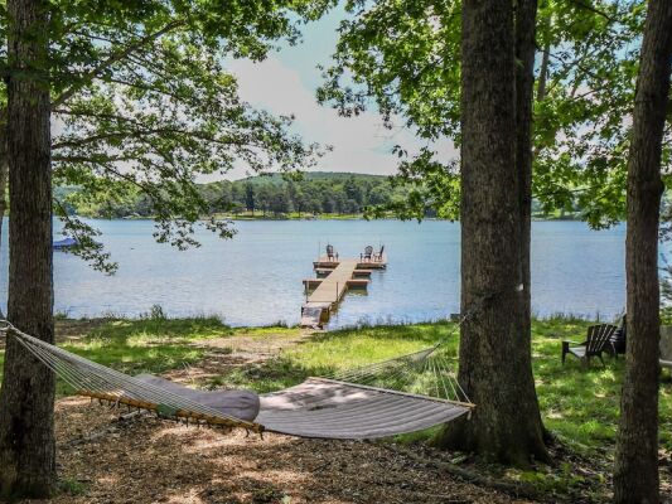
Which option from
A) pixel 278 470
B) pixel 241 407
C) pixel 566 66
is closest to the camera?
pixel 241 407

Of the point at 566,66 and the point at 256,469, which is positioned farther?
the point at 566,66

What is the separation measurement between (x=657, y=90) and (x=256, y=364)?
5614 mm

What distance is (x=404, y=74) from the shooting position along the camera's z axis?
6.13m

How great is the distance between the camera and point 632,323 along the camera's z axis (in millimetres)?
3396

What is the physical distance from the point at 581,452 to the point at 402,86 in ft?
12.3

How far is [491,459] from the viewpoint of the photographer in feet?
13.0

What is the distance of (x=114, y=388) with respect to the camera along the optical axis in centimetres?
308

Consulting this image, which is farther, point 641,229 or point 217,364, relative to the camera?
point 217,364

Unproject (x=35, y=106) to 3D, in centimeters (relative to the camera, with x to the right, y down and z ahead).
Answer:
(-164, -80, 316)

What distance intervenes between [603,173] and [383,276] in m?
23.4

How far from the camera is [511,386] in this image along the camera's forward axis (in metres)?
4.00

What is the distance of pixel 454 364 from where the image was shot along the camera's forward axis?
7.79m

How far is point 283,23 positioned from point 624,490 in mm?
6380

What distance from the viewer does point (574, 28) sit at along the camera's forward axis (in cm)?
610

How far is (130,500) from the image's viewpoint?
10.8 feet

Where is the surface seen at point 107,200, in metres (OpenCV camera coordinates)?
(-4.72, -1.06, 11.99)

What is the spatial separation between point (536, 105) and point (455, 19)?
6.23ft

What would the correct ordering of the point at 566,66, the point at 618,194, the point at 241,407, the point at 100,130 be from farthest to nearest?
the point at 100,130, the point at 618,194, the point at 566,66, the point at 241,407

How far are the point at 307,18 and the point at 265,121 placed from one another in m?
2.01

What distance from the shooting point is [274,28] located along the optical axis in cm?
738

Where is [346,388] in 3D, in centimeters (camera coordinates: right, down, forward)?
(7, 96, 412)
